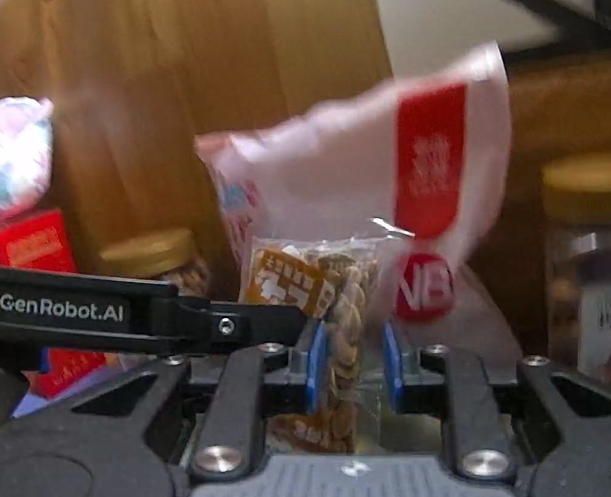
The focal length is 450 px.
Which of the two, the pastel bag seen at column 7, row 161 or the spot at column 437, row 3, is further from the camera? Return JSON.
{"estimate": "pastel bag seen at column 7, row 161"}
What is the depth value of the spot at column 421, row 311? (in cm) Return JSON.
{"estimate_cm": 24.9}
Is the spot at column 111, row 15 out past 19 cm from the camera? Return JSON.
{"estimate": true}
Is it the case that the spot at column 504, row 283 is closer to the camera than the spot at column 293, row 47? Return JSON.
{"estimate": true}
